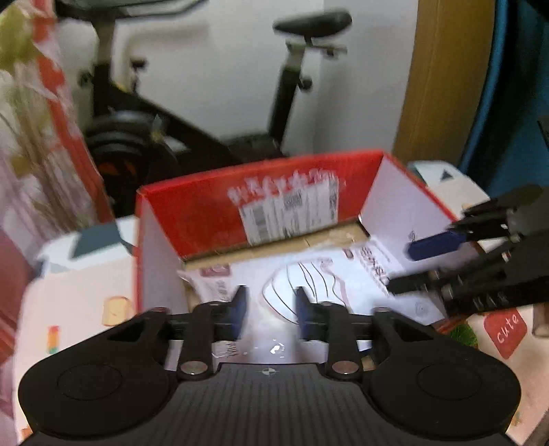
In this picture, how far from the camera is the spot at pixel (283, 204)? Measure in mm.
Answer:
I'd say 312 mm.
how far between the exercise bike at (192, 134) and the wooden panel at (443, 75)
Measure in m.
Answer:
About 0.767 m apart.
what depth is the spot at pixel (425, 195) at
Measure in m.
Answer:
I'd say 0.254 m.
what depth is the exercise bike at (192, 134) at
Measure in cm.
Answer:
I'd say 75.5 cm.
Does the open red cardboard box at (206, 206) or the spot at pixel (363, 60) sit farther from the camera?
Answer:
The spot at pixel (363, 60) sits farther back.
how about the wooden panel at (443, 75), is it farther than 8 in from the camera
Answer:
Yes.
